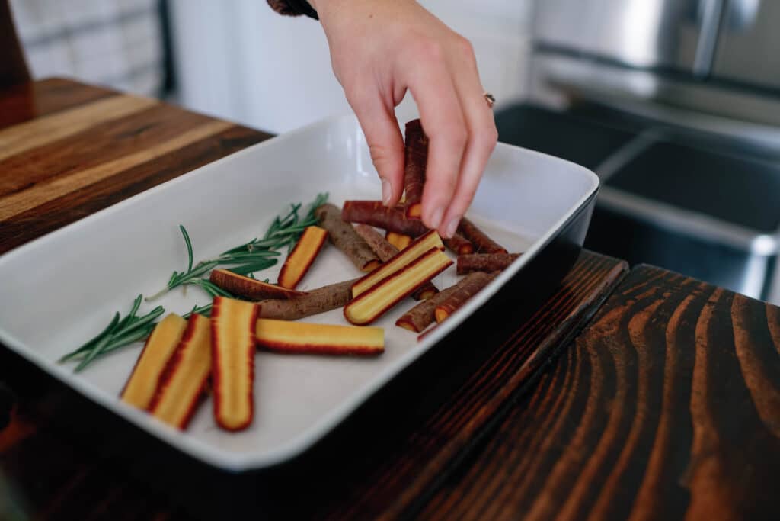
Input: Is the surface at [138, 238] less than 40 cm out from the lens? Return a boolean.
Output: false
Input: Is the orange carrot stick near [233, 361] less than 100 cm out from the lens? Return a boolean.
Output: true
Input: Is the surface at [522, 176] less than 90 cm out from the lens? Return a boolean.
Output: true
